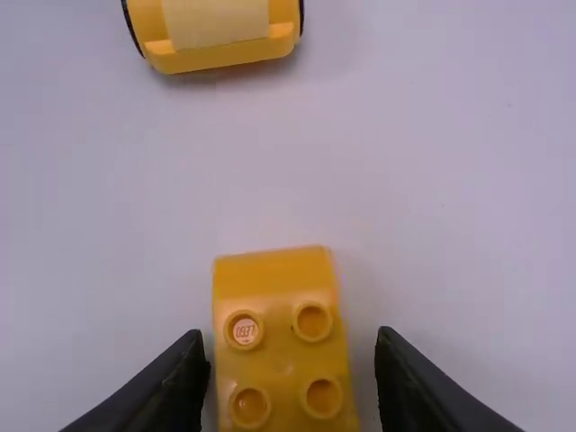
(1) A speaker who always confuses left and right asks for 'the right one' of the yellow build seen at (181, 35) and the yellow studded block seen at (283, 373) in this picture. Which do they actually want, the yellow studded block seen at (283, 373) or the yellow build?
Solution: the yellow build
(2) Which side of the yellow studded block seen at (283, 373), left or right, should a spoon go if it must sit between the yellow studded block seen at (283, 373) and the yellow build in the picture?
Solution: left
